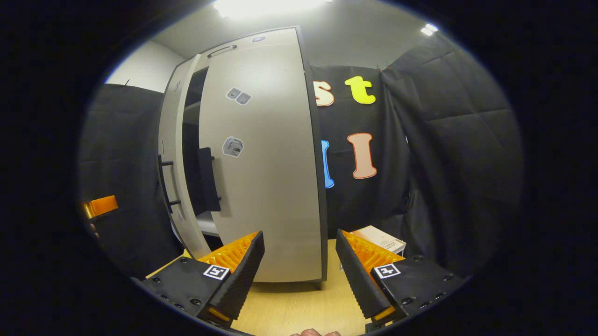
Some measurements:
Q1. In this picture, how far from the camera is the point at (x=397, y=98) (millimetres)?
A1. 714 millimetres

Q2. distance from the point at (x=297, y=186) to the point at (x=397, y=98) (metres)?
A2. 0.991 metres

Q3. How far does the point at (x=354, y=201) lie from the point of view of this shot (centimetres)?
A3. 84.2 centimetres

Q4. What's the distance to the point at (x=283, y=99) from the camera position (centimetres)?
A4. 25.6 centimetres

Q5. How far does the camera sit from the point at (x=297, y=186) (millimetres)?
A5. 278 millimetres

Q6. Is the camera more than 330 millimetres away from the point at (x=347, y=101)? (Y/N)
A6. Y

